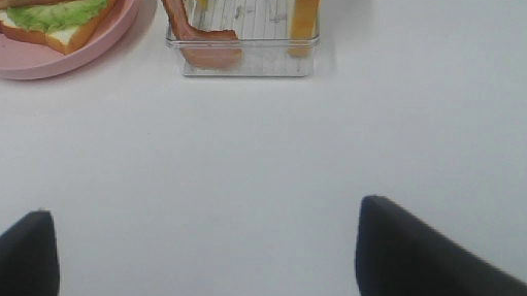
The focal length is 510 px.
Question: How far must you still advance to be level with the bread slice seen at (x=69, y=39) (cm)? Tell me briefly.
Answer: The axial distance from the jaws to the bread slice seen at (x=69, y=39) is 40.4 centimetres.

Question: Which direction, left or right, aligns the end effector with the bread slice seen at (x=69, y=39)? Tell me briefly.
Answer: The lateral correction needed for the bread slice seen at (x=69, y=39) is to the left.

